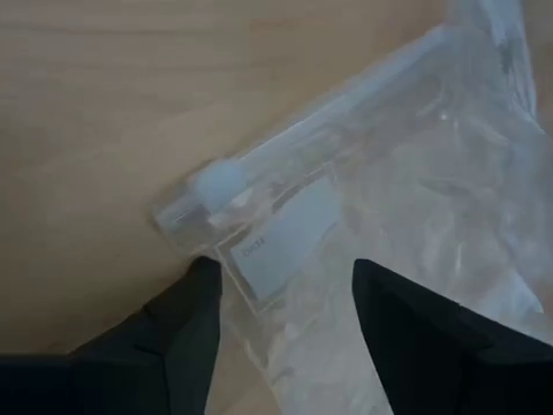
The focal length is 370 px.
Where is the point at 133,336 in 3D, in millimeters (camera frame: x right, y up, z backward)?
(-25, -22, -62)

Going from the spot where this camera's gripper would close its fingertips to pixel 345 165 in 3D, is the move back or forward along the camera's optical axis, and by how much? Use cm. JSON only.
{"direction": "forward", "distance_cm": 3.1}

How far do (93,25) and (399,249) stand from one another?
14.2 cm

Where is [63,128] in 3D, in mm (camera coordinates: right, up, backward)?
(-45, 17, -75)

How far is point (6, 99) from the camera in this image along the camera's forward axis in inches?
2.69

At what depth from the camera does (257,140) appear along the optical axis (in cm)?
11.1

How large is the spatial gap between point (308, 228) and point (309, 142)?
0.03 meters

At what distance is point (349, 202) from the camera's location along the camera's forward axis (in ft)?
0.47

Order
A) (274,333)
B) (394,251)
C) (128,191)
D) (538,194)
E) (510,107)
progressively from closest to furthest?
(128,191), (274,333), (394,251), (510,107), (538,194)

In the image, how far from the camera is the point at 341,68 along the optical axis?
0.14m

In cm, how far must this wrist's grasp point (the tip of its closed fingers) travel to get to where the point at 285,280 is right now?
1.2

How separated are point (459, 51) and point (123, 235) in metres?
0.20

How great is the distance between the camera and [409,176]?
172mm

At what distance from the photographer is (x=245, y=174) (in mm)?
109

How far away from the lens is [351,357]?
5.82 inches

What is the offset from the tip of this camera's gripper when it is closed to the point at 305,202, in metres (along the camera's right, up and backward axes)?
(0.007, 0.022, -0.017)

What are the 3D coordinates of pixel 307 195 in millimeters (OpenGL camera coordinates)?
(10, 4, -127)

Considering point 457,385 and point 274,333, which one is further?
point 274,333

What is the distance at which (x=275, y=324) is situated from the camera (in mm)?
120

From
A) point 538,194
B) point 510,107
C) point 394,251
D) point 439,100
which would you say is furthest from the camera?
point 538,194

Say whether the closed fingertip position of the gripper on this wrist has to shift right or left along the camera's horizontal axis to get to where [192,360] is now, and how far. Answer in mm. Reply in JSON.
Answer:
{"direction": "left", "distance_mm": 21}

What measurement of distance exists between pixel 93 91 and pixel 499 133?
0.809ft

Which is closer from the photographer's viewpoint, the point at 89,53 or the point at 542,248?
the point at 89,53

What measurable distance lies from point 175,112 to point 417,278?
13.9cm

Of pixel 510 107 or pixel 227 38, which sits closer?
pixel 227 38

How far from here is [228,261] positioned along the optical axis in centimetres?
10.6

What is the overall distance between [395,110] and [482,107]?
95mm
